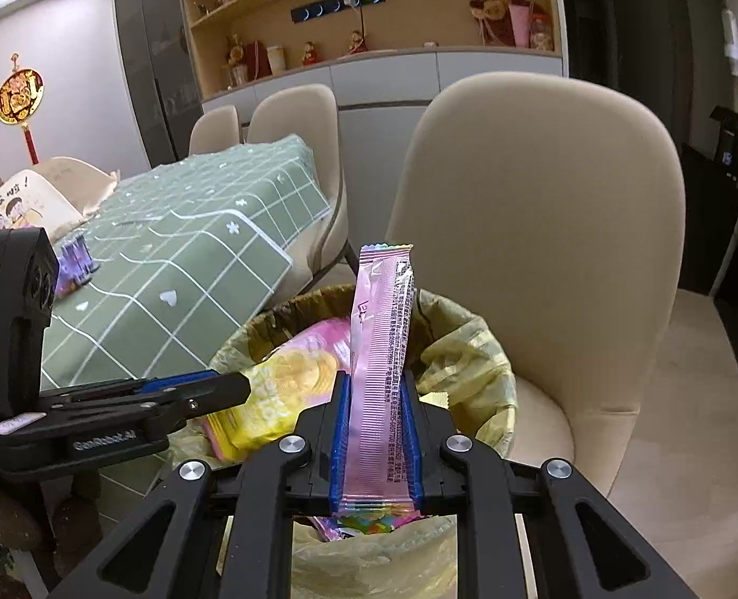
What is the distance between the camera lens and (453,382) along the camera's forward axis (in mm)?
225

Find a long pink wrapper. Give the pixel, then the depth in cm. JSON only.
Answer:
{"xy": [380, 368], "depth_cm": 11.3}

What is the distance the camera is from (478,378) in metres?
0.204

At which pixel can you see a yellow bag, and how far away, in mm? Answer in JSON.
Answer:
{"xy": [457, 352], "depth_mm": 234}

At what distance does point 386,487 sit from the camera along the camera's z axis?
95 mm

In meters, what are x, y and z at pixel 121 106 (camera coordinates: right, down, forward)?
(-1.738, -1.349, 1.504)

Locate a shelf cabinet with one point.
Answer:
[372,12]

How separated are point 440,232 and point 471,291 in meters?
0.095

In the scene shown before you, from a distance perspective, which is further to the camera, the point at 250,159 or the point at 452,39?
the point at 452,39

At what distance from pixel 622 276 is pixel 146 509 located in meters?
0.428

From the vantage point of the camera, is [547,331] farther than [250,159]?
No

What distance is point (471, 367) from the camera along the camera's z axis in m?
0.215

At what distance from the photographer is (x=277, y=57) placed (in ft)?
4.207

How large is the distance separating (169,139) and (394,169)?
1.532 meters

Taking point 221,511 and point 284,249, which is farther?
point 284,249

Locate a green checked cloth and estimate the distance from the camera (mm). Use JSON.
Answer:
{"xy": [186, 262], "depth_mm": 261}

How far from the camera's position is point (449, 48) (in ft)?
2.700

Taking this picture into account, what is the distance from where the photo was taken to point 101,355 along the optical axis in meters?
0.188

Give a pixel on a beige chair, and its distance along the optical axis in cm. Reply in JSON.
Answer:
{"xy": [537, 241], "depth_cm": 36.3}

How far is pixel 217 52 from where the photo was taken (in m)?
1.282

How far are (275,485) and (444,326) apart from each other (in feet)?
0.677

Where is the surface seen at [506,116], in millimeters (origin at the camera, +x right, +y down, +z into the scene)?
(171, -228, 339)
